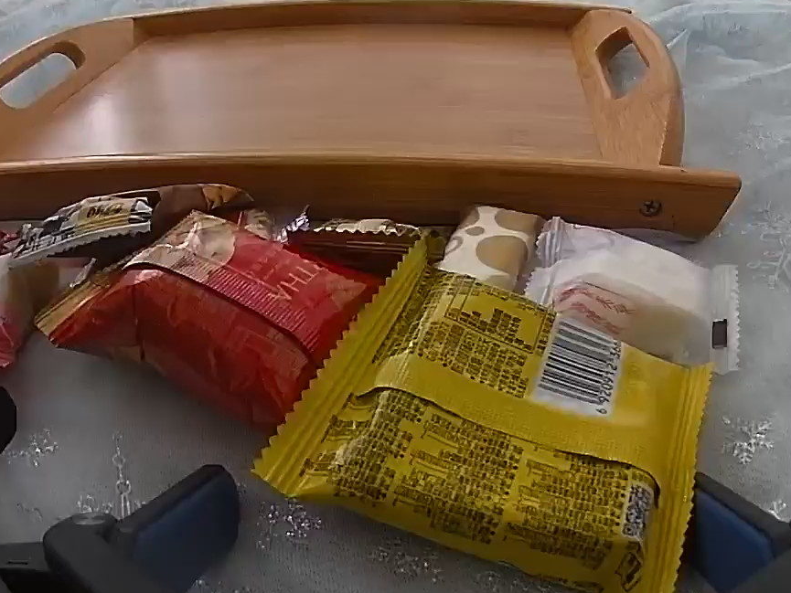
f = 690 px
**Sorting detections by x descending, would the big red pack located at (223, 310) come before or after an object sitting exactly at the image centre?**
After

**Where would the big red pack located at (223, 310) land, top or bottom, once the image is given a quarter-turn clockwise?**
Top

**If the photo is trimmed a little at a time from the bottom, which of the yellow pack located at (507, 419) or the big red pack located at (223, 310) gets cut off first?**
The yellow pack

**Sliding a ruler held flat across the picture from its bottom edge upward, which of the yellow pack located at (507, 419) or the big red pack located at (223, 310) does the ruler reach first?**
The yellow pack

